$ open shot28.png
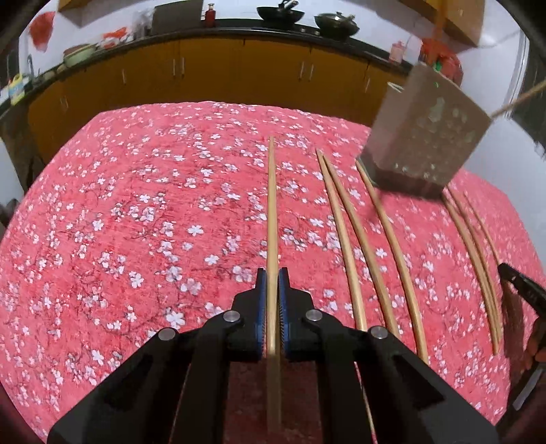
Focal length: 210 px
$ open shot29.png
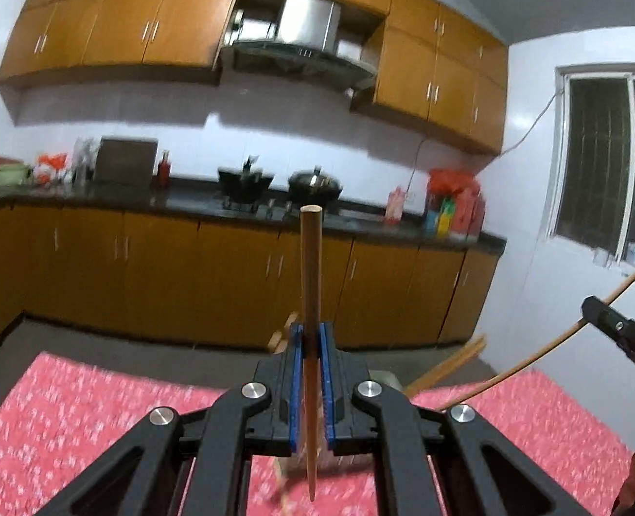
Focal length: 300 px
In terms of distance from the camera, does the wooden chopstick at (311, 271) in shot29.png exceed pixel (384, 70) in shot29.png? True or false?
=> false
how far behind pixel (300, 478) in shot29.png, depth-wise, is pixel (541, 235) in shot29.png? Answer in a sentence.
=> Behind pixel (300, 478) in shot29.png, at a greater camera distance, sits pixel (541, 235) in shot29.png, by 122.0 centimetres.
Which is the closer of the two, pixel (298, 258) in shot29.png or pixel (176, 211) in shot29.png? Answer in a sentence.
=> Of pixel (176, 211) in shot29.png and pixel (298, 258) in shot29.png, the one nearer the lens is pixel (176, 211) in shot29.png.
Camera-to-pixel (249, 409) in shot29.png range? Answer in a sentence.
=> Pixel (249, 409) in shot29.png is at a depth of 6.9 centimetres.
